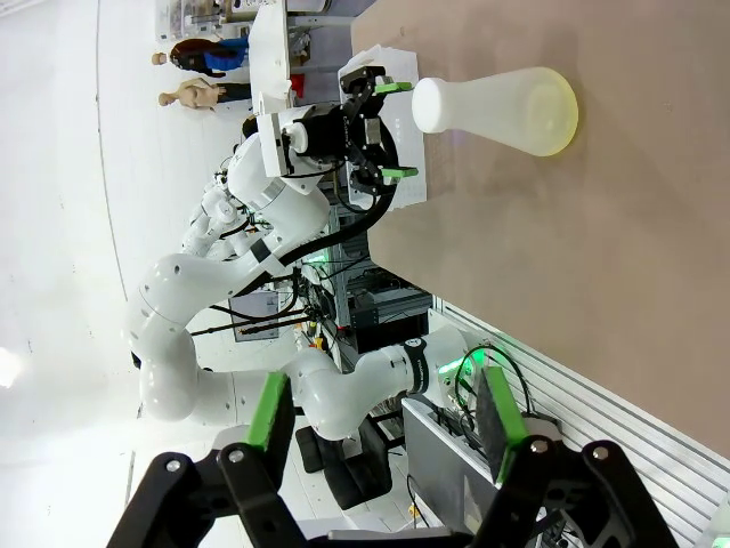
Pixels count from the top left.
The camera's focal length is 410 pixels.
[INFO] the spot at (420,120) depth value: 14.5 in.
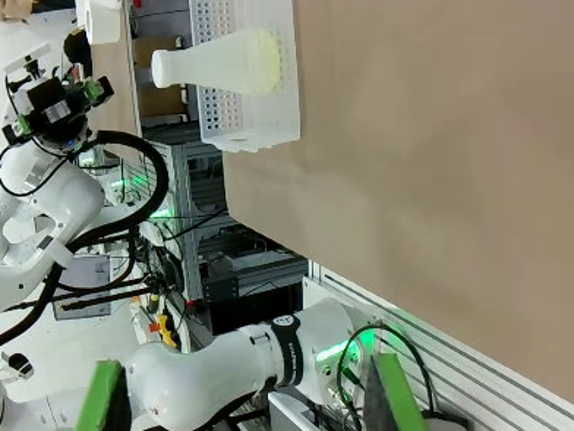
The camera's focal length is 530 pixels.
[INFO] the basket at pixel (258,109) depth value: 27.1 in.
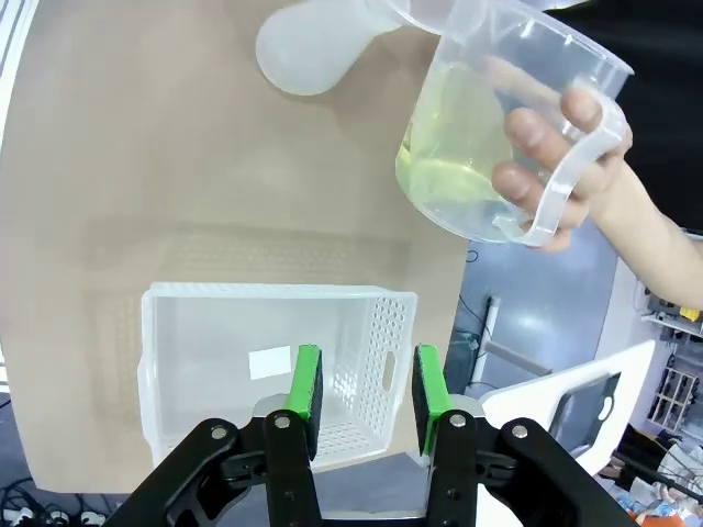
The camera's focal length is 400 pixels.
[INFO] the flask at pixel (312,45) depth value: 12.2 in.
